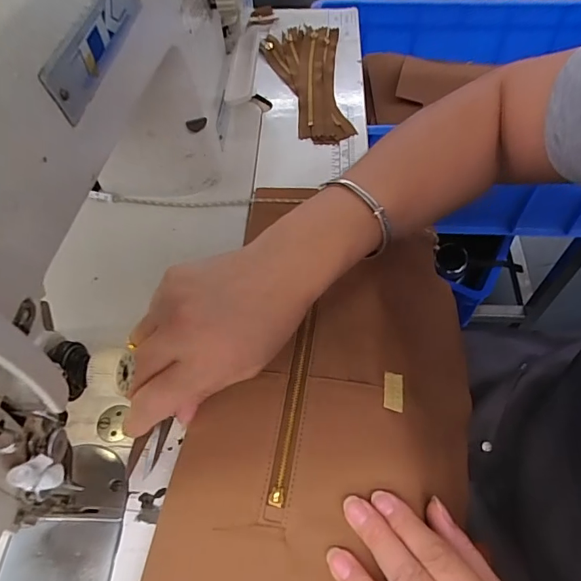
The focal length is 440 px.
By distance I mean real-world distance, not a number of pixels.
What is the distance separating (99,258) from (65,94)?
21.2cm

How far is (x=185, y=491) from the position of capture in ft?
0.890

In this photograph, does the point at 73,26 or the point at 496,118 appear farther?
the point at 496,118

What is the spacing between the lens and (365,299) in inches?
13.03

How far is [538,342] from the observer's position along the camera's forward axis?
1.682ft

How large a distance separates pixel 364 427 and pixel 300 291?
100mm

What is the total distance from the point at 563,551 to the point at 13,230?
352 mm

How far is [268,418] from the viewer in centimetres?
29.1

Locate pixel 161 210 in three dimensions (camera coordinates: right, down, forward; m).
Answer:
(-0.117, -0.073, 0.412)

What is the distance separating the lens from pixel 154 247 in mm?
389

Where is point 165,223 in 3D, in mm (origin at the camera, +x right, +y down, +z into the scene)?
(-111, -60, 404)

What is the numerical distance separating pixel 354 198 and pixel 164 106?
0.169 m

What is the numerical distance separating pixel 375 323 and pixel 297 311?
0.276ft

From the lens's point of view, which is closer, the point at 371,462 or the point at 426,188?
the point at 371,462

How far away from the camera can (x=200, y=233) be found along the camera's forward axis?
39.5cm

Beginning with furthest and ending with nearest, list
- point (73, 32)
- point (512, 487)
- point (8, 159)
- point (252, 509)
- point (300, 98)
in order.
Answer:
point (300, 98) → point (512, 487) → point (252, 509) → point (73, 32) → point (8, 159)

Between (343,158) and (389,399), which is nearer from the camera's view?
(389,399)

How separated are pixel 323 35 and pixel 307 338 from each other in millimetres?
419

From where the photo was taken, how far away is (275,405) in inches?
11.66

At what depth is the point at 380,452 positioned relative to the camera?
0.278 metres

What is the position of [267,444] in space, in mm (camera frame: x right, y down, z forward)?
(-14, 99, 282)

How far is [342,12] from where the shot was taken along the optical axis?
582 mm

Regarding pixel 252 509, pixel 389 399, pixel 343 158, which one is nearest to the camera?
pixel 252 509
